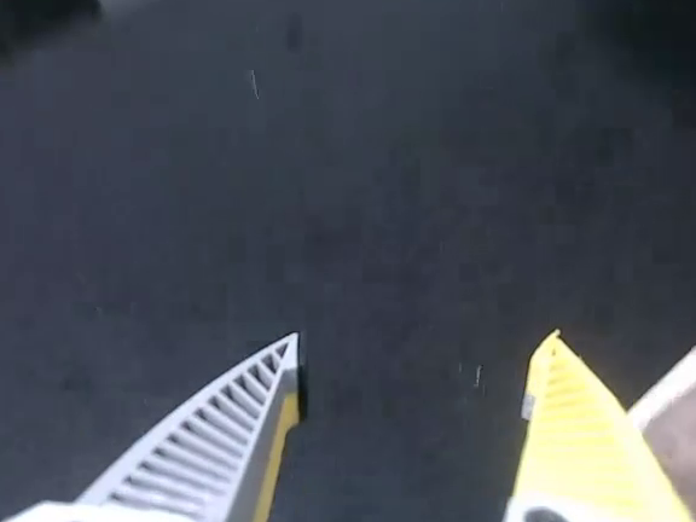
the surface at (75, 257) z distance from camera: 344 mm
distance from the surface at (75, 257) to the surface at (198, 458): 295 mm
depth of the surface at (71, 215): 368 mm
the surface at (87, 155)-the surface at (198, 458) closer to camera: The surface at (198, 458)
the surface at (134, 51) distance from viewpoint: 461 mm
